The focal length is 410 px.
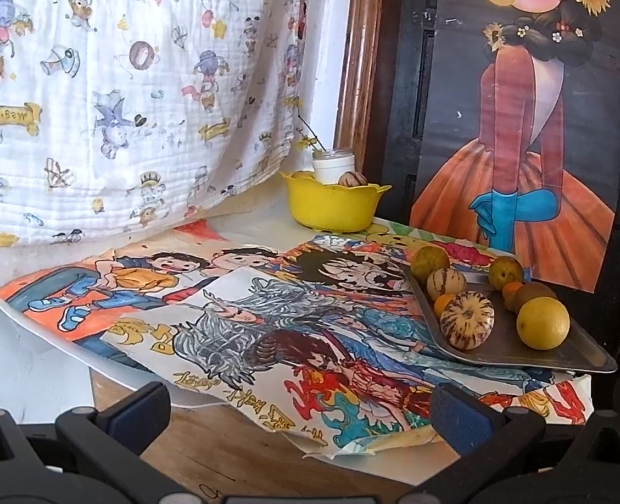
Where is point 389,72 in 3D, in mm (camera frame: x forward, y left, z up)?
(998, -210, 479)

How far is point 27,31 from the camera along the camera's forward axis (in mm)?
266

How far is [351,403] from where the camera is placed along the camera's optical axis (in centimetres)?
25.3

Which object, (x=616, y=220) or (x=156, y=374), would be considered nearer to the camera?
(x=156, y=374)

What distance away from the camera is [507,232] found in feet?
3.425

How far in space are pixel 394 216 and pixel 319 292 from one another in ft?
2.415

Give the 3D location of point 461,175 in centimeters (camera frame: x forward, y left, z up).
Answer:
(105.7, -41.5, 21.7)

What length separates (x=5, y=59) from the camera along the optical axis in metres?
0.255

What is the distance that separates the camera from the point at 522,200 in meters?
1.013

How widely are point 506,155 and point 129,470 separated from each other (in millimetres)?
1142

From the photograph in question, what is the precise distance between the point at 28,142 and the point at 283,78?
1.727 feet

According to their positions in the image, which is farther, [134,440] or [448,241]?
[448,241]

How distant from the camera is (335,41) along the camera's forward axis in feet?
2.888

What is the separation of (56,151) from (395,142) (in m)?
0.930

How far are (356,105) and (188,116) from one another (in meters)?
0.509

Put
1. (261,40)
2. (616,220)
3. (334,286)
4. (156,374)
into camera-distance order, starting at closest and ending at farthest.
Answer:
(156,374) → (334,286) → (261,40) → (616,220)

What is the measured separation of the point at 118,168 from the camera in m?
0.409

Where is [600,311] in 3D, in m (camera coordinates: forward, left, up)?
(0.982, -0.870, -0.158)

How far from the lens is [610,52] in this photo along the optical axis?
0.825 meters

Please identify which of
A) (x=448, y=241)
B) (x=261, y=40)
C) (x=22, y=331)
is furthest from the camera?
(x=448, y=241)

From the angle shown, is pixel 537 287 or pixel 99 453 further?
pixel 537 287

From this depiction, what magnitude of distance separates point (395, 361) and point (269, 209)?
56.8cm

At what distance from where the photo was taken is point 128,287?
15.32 inches
